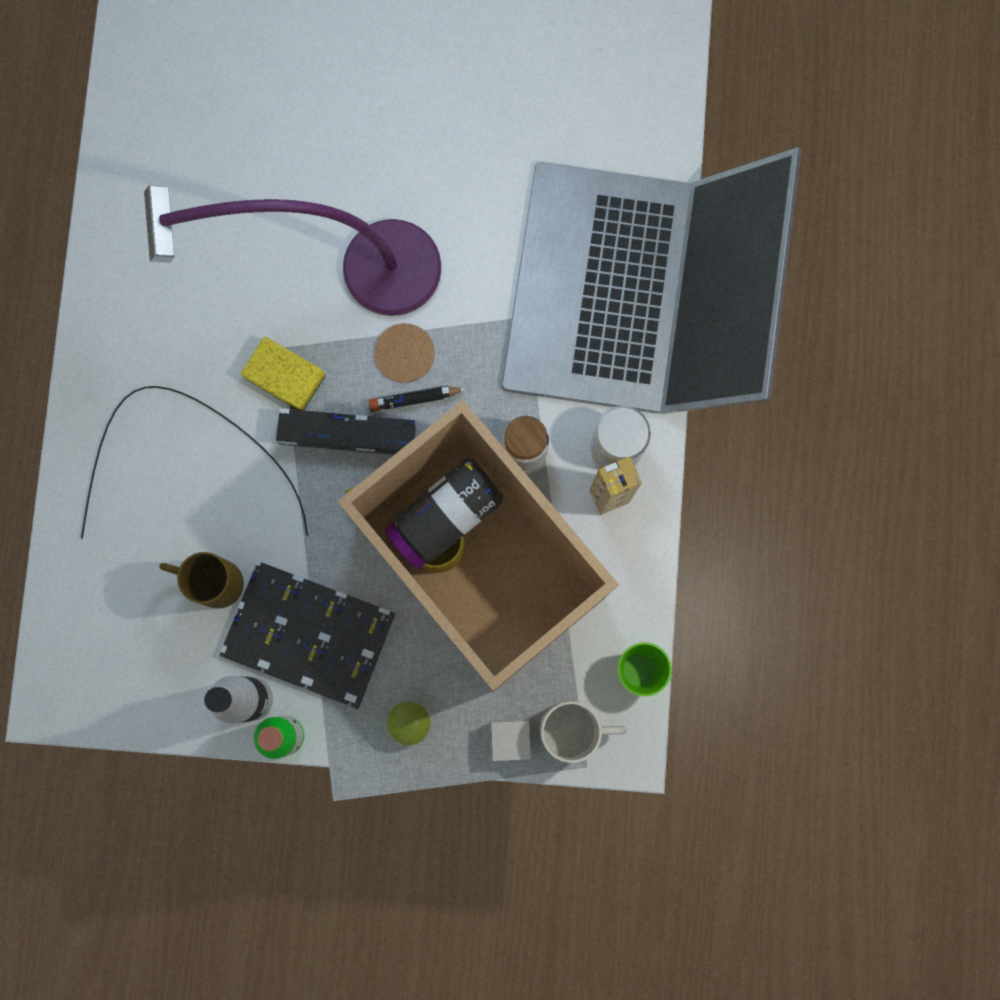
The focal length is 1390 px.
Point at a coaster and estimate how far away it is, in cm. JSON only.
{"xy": [404, 352], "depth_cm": 195.9}
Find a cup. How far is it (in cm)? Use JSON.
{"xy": [644, 669], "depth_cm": 189.7}
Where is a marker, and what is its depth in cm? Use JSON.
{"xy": [412, 398], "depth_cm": 193.5}
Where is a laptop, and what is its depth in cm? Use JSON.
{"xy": [652, 287], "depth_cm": 196.2}
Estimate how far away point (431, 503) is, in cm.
177.2
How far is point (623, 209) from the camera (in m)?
1.979
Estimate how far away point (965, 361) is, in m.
2.624
